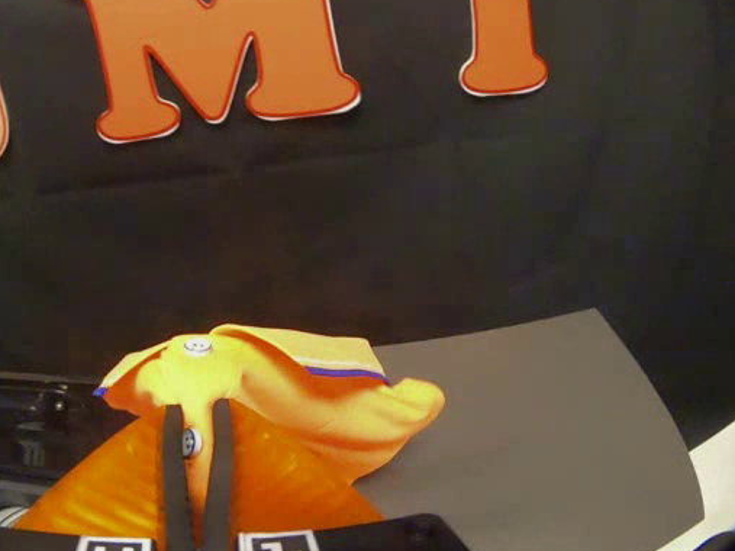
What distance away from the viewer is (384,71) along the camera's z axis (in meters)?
0.606

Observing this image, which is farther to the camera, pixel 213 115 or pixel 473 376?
pixel 213 115

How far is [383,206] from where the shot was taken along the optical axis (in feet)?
2.392

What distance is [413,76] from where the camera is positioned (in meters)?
0.618

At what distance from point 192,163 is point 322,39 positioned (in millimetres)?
275

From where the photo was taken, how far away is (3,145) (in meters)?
0.537

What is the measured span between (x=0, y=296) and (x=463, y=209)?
2.827ft

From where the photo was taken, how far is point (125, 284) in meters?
0.725

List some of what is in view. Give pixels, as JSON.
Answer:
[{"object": "grey tabletop", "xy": [531, 445]}, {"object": "orange-yellow garment", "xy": [271, 396]}]

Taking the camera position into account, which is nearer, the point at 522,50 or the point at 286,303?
the point at 522,50

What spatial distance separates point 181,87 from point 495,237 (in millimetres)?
570

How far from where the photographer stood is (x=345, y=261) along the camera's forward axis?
773 millimetres

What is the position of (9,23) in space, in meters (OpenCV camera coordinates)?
(-0.468, -0.405, 0.427)

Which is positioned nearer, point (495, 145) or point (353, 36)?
point (353, 36)

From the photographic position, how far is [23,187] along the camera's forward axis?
588 millimetres

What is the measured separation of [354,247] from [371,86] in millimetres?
287

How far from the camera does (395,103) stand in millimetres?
637

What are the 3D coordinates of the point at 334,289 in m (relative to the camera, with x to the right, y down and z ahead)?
(-0.055, 0.026, 0.802)
